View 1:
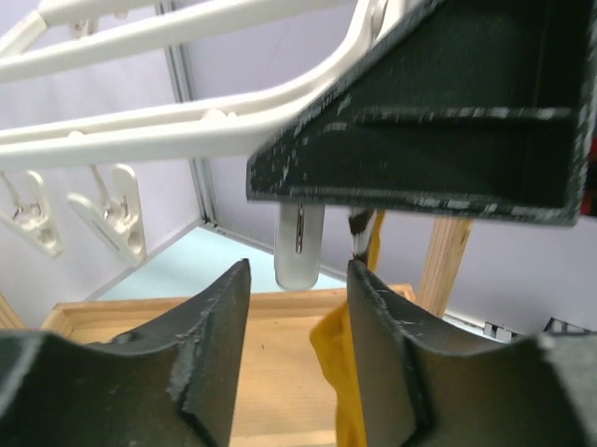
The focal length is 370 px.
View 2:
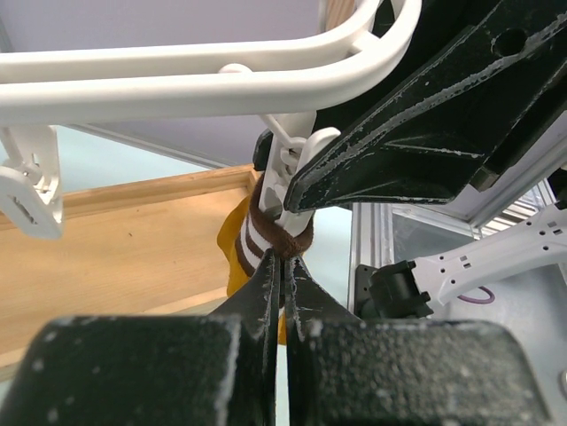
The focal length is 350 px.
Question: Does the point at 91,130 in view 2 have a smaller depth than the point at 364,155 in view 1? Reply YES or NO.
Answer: NO

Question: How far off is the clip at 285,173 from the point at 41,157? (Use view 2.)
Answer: 77 millimeters

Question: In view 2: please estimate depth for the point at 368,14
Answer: 89 millimeters

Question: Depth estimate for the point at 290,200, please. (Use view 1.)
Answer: 107 millimeters

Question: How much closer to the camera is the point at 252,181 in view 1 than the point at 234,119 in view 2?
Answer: 563 millimeters

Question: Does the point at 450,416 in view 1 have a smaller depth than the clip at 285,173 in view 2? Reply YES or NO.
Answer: YES

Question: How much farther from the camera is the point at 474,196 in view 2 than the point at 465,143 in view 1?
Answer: 662 millimeters

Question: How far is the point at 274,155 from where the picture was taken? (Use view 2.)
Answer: 115 millimeters

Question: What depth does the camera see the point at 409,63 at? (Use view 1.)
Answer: 97 millimeters

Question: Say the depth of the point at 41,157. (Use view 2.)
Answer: 107 millimeters

